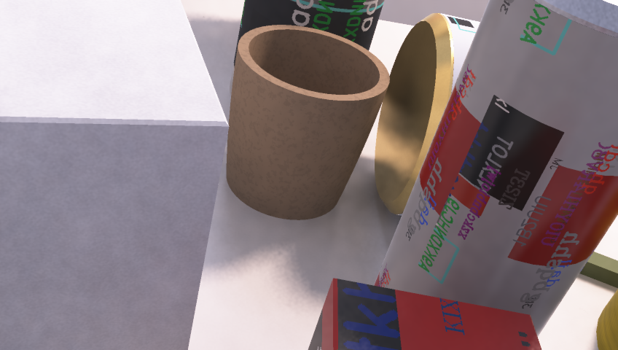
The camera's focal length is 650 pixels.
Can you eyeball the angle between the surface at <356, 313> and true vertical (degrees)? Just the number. 90
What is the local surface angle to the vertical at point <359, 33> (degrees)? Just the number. 0
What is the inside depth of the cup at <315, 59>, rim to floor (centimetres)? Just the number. 6
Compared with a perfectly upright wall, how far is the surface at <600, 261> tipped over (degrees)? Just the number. 90
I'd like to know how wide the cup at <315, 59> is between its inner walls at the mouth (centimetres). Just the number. 5
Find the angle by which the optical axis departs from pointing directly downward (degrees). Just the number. 55
